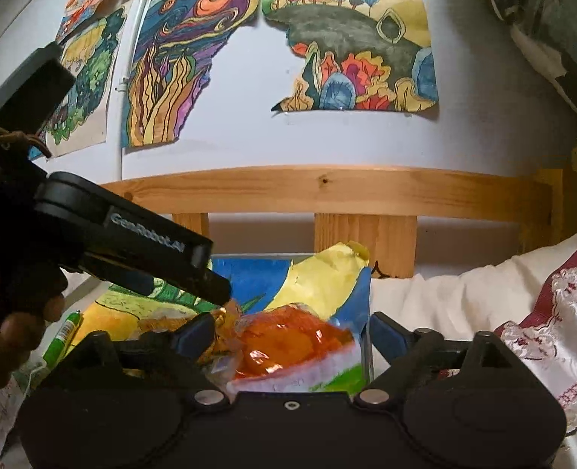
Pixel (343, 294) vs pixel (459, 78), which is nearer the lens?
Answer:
pixel (343, 294)
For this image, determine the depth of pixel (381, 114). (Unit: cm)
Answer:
34.3 cm
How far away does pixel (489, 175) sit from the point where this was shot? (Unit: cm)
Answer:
26.5 cm
